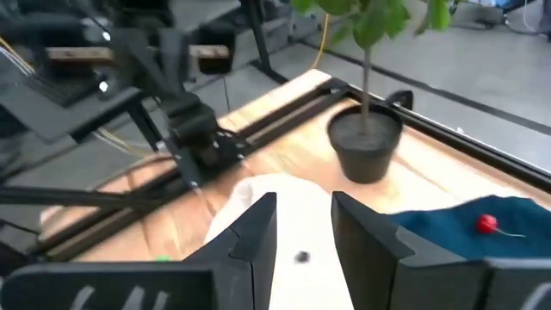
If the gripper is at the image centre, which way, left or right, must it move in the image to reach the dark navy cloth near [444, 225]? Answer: Right
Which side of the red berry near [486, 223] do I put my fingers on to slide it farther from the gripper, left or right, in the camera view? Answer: Left
